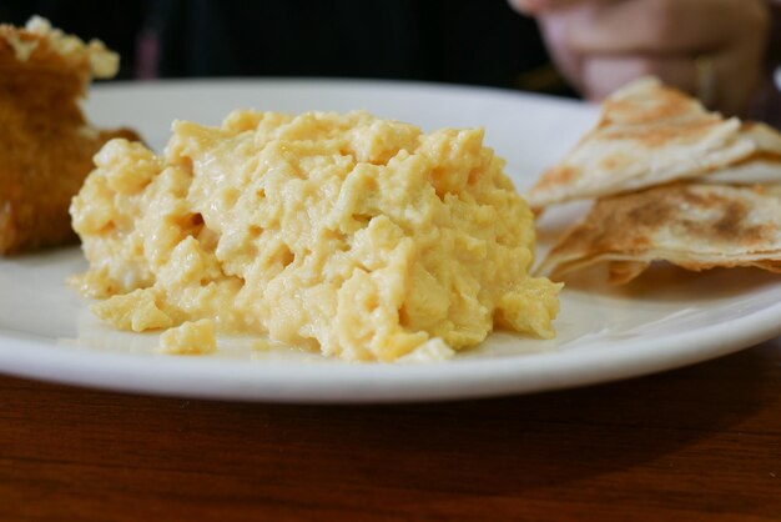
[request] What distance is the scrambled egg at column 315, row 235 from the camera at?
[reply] 306 mm.
